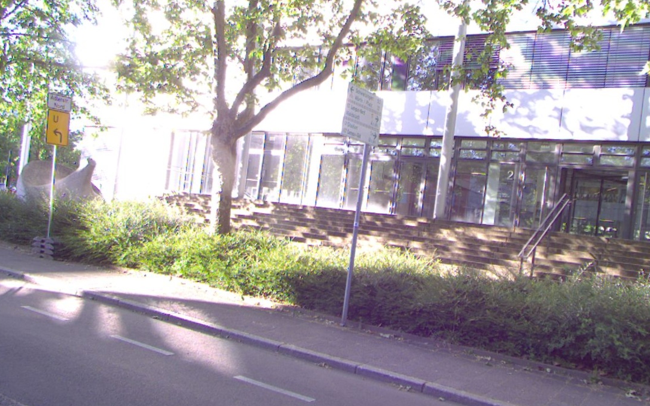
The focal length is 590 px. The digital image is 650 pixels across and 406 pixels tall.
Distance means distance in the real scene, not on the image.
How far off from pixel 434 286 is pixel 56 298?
19.5 ft

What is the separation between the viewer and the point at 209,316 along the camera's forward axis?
8.86 m

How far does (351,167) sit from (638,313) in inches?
875

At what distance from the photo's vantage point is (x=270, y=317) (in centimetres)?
931

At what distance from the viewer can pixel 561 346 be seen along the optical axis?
296 inches

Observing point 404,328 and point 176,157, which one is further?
point 176,157

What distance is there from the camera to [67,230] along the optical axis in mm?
13479

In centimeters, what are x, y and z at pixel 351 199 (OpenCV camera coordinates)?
(123, -16, 2758)

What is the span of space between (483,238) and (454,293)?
8.06 metres

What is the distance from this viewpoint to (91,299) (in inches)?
382

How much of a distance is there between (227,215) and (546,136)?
1311 cm

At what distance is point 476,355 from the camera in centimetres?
811

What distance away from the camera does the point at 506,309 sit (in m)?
8.40

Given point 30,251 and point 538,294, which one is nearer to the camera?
point 538,294

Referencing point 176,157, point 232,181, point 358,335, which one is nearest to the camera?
point 358,335

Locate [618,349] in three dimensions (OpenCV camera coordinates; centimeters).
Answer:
(365, 175, 716)

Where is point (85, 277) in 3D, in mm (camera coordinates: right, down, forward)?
(-4519, 1354, 11301)

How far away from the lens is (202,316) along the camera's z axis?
8849 millimetres

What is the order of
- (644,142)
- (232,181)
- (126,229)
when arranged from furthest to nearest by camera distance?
(644,142), (126,229), (232,181)

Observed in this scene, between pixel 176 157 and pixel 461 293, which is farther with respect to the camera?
pixel 176 157

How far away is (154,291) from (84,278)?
66.3 inches

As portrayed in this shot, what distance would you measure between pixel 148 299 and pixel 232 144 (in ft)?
11.9

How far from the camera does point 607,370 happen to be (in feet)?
23.8
